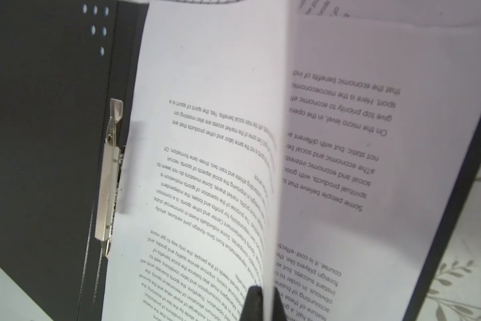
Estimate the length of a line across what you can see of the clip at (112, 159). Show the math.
Real span ≈ 12.5 cm
Opposite edges: (102, 248), (119, 100)
Apparent span = sqrt((119 - 102)^2 + (248 - 100)^2) = 149 px
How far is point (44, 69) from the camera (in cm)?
22.2
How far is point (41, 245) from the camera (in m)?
0.243
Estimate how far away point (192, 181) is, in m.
0.161
